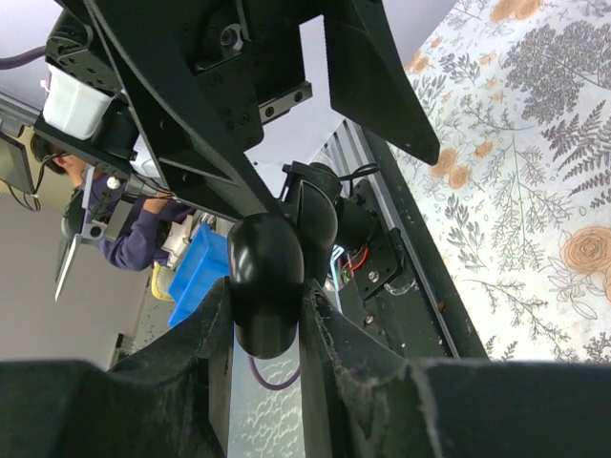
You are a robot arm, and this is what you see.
<question>Hey, which is nearer the camera, the point at (x=299, y=90) or the point at (x=572, y=170)?</question>
<answer>The point at (x=299, y=90).</answer>
<question>Where along the depth axis is the point at (x=520, y=279), counting from the camera?</question>
<answer>~37.6 cm.</answer>
<question>Say the depth of the point at (x=558, y=264).</question>
<answer>~35.5 cm.</answer>
